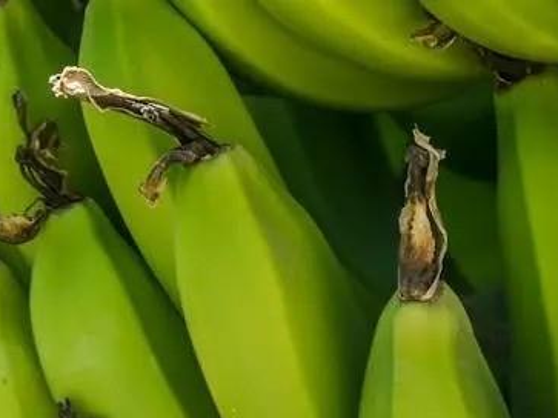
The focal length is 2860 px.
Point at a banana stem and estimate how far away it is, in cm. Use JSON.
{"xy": [146, 114], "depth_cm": 66.1}
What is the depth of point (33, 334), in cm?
73.1
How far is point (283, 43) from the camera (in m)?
0.706
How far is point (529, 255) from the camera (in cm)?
68.4
